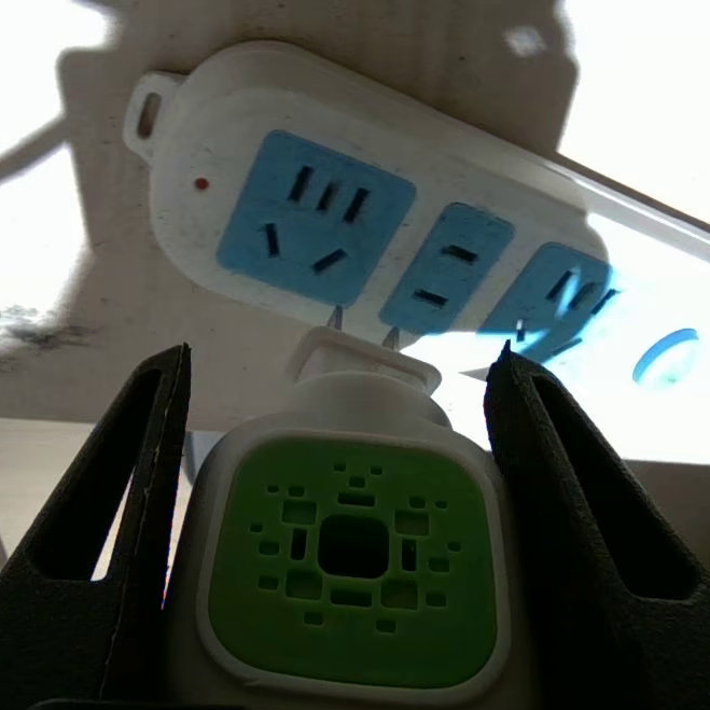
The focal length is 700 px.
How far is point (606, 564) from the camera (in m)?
0.08
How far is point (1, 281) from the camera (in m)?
0.20
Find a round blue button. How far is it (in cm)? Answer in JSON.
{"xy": [667, 362], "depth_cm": 18.6}
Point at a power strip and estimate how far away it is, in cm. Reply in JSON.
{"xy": [342, 200], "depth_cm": 15.4}
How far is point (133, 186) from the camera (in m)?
0.18
